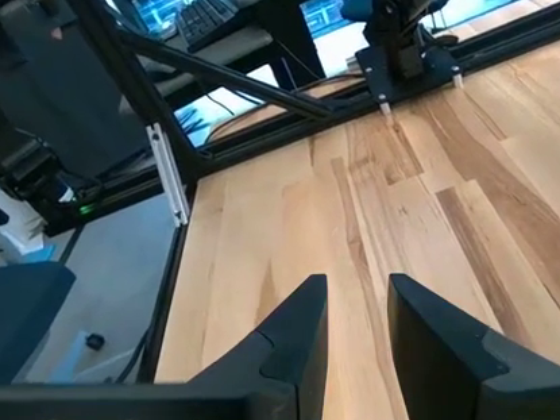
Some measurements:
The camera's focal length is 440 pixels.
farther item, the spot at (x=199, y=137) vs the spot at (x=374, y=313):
The spot at (x=199, y=137).
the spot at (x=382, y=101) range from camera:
618 millimetres.
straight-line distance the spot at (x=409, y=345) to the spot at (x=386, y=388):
268 millimetres.
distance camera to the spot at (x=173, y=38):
1209 millimetres.
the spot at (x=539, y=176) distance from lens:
414 millimetres.
